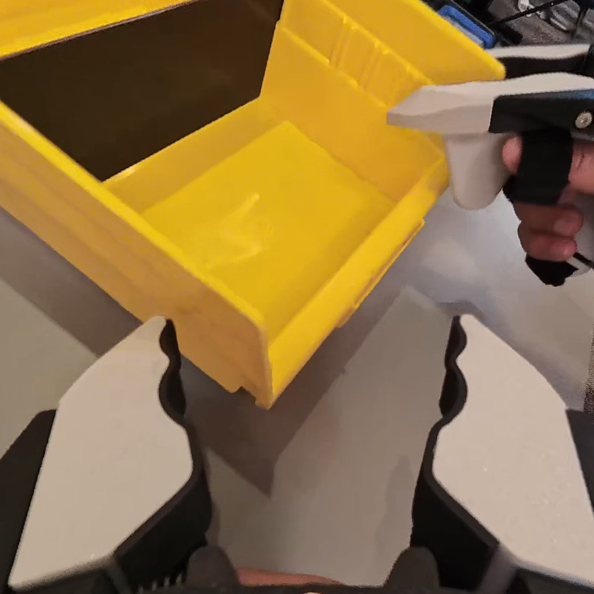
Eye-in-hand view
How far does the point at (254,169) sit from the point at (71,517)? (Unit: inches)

9.5 in

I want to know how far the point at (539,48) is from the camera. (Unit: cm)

Roughly 22.7 cm from the viewpoint.

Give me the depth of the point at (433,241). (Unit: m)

0.293 m.

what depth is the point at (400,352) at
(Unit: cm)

Its depth is about 23.4 cm.

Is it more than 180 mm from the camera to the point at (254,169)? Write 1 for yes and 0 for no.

1

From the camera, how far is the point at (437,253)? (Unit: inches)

Roughly 11.3 in from the viewpoint.

